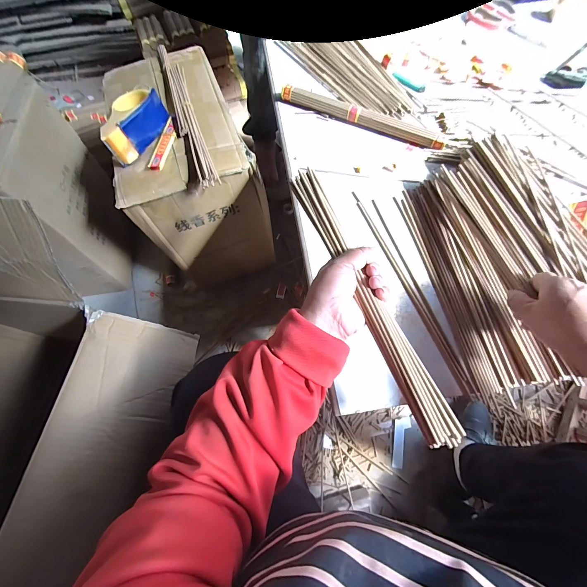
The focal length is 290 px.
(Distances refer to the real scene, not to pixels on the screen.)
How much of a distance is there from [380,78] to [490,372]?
57.1 centimetres

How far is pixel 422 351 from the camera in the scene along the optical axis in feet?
1.21

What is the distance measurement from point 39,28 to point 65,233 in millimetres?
1165

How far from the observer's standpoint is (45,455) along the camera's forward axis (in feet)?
1.16

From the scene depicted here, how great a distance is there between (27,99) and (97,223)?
0.960 feet

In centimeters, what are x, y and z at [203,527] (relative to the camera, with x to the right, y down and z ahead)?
(-6.3, 16.3, 19.9)

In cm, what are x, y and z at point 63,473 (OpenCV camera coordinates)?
(-28.7, 22.6, 35.6)

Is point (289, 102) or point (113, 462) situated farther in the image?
point (289, 102)

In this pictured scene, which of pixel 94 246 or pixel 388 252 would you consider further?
pixel 94 246

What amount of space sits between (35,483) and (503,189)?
721 mm

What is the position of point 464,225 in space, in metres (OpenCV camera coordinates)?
(0.252, -0.099, 0.419)

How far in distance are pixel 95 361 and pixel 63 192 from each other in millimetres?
490

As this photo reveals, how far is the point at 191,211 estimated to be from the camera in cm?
60.2

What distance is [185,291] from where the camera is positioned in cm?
89.0

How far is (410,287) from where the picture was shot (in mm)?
401

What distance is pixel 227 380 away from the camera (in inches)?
10.66

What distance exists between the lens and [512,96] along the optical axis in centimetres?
53.4

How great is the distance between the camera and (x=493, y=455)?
512mm

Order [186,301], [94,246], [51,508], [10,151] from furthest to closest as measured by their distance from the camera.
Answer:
[186,301] > [94,246] > [10,151] > [51,508]

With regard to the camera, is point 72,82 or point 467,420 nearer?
point 467,420

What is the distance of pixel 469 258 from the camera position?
1.328 feet

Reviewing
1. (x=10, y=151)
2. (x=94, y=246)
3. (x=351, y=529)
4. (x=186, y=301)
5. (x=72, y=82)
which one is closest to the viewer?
(x=351, y=529)

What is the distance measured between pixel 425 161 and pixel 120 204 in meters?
0.56
